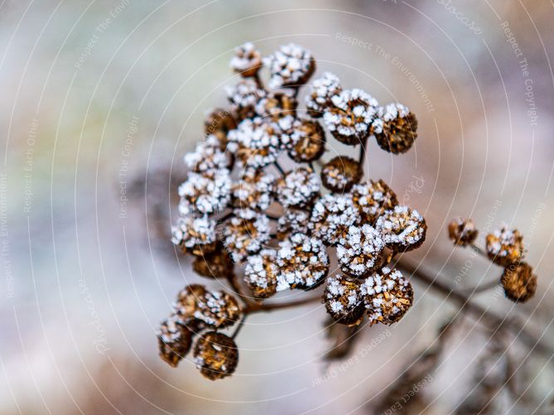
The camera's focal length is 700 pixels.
**Can I get the width of the dry seed cluster at (287, 206)?**
3.7 cm

**Find the distance between the dry seed cluster at (287, 206) and the camera.**
10.7 cm

